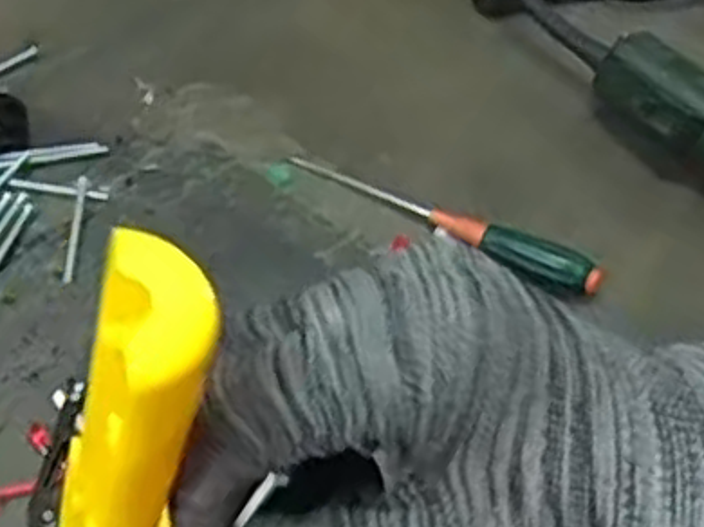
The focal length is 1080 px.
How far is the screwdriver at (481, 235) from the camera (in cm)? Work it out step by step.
Edge pixels: (289, 163), (602, 277)
Physical span across the view ≈ 14.5 cm
Span in the image = √((602 − 289)² + (277 − 163)²) = 333 px
Distance = focal length × physical span ÷ span in the image = 1080 × 14.5 ÷ 333 = 47.0 cm
